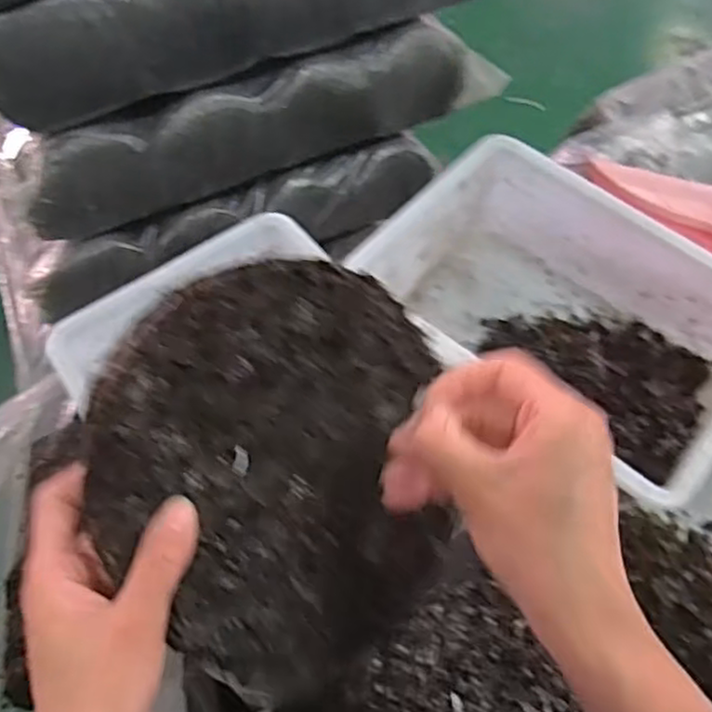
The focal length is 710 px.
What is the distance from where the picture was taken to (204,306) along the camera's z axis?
1.110 ft

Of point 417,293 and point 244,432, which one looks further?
point 417,293

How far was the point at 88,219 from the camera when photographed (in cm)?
114.3

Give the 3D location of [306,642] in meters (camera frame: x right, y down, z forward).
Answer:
(-0.024, 0.137, 0.337)

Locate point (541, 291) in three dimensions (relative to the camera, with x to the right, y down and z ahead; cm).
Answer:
(21.0, -7.3, 82.2)

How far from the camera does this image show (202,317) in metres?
0.34

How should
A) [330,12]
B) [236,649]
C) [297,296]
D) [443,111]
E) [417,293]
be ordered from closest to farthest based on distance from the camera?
[236,649] < [297,296] < [417,293] < [330,12] < [443,111]

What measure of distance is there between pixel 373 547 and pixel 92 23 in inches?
33.96

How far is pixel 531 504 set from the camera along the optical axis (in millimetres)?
278

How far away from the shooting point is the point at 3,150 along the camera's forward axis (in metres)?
1.13

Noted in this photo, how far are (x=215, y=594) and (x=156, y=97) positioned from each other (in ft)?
3.03

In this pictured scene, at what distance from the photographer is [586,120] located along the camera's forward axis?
47.45 inches

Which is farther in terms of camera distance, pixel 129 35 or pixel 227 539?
pixel 129 35

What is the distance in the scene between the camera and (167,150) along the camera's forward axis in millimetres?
1147

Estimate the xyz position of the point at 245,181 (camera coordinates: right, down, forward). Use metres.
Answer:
(-0.206, -0.322, 1.317)

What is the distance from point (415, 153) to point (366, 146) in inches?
4.97

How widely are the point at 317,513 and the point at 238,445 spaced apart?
0.178 feet

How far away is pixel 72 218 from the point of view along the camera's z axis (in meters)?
1.12

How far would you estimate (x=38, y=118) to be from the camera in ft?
3.27

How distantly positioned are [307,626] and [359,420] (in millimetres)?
107

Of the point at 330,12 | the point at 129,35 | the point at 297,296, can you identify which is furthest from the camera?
the point at 330,12

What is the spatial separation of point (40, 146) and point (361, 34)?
21.52 inches

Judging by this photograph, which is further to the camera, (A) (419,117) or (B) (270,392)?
(A) (419,117)
